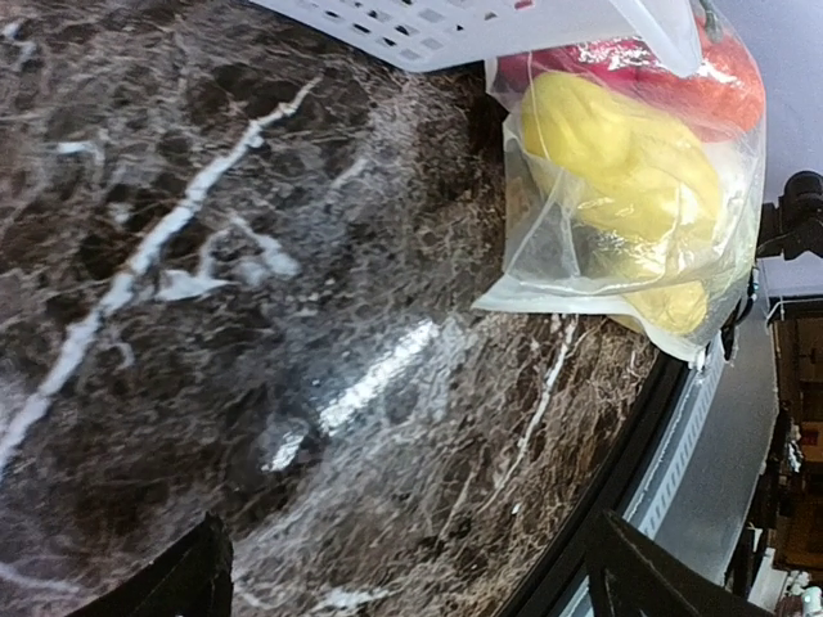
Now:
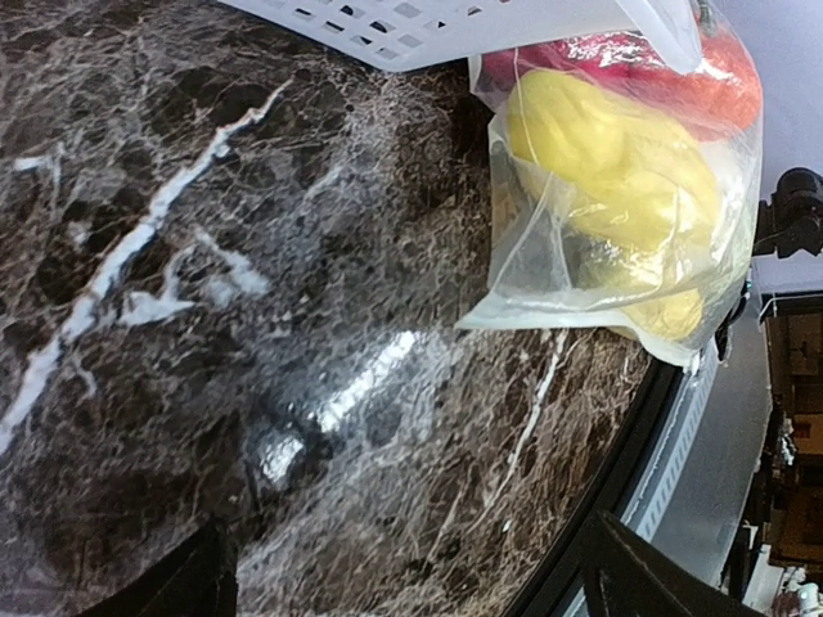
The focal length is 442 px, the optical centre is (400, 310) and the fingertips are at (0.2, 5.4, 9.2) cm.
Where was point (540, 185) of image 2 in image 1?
[551, 180]
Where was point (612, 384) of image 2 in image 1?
[619, 377]
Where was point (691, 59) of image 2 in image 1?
[690, 64]
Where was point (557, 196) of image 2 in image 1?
[567, 189]
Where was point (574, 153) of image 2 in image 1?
[583, 150]
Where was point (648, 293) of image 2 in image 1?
[652, 281]
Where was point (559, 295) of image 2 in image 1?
[568, 281]
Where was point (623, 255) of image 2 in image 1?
[627, 244]
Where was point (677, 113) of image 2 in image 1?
[681, 115]
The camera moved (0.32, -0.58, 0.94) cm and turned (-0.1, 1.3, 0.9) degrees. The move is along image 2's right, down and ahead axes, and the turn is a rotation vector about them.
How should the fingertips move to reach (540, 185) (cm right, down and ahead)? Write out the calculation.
Same point in image 1: (551, 180)
Lens distortion: small
With the camera's turn undone = (551, 180) rotated by (0.1, -1.3, -0.9) degrees = (538, 178)
Disparity in y = 178 − 185 = -7 px, too small to triangulate
Estimated depth ≈ 14.0 cm
Right of the camera ≈ 4.7 cm
Down from the camera ≈ -4.2 cm
Offset = (right, down, depth) − fingertips = (4.7, -4.2, 14.0) − (0.2, 5.4, 9.2) = (4.5, -9.6, 4.8) cm
Would the fingertips close on that exact spot? no
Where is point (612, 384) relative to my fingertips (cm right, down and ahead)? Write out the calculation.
Same point in image 1: (619, 377)
Lens distortion: too large to triangulate
Estimated depth ≈ 23.7 cm
Right of the camera ≈ 12.5 cm
Down from the camera ≈ 4.4 cm
Offset = (right, down, depth) − fingertips = (12.5, 4.4, 23.7) − (0.2, 5.4, 9.2) = (12.3, -1.0, 14.5) cm
Would the fingertips close on that exact spot? no
